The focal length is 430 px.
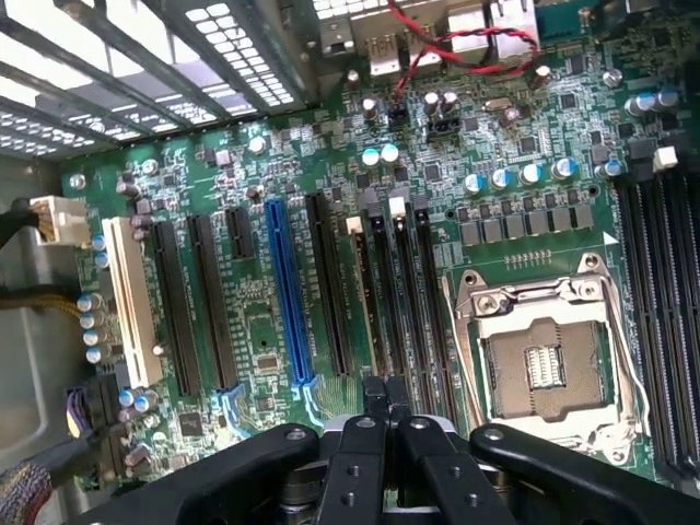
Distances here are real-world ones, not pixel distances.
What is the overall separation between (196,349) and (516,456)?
17.3cm

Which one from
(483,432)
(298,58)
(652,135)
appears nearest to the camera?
(483,432)

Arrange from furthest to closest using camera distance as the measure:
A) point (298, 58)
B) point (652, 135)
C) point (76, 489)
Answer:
point (76, 489) → point (652, 135) → point (298, 58)

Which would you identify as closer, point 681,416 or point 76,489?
point 681,416

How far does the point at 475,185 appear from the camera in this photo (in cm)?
19.6

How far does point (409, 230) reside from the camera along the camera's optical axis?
8.09 inches

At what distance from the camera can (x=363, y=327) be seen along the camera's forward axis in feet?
0.698

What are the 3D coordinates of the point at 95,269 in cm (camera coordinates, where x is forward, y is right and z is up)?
(22.7, -13.5, -0.1)

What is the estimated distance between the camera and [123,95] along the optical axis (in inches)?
6.61

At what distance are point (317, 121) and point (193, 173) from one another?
69 millimetres

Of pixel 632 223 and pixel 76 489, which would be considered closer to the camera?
pixel 632 223

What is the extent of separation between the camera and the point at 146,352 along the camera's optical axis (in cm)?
21.5

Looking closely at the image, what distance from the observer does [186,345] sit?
0.220m

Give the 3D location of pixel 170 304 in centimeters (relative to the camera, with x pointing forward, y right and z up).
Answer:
(21.7, -9.1, -1.9)

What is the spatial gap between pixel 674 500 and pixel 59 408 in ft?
0.805

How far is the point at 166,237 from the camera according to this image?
0.215 m

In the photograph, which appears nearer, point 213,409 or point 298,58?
point 298,58

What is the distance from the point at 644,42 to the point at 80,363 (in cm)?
31.9

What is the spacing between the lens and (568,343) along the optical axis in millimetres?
201

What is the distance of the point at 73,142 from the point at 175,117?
54 mm

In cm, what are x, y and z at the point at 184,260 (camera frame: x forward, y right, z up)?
(22.2, -8.5, 0.3)

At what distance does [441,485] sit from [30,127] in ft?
0.684

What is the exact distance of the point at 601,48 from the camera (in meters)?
0.196
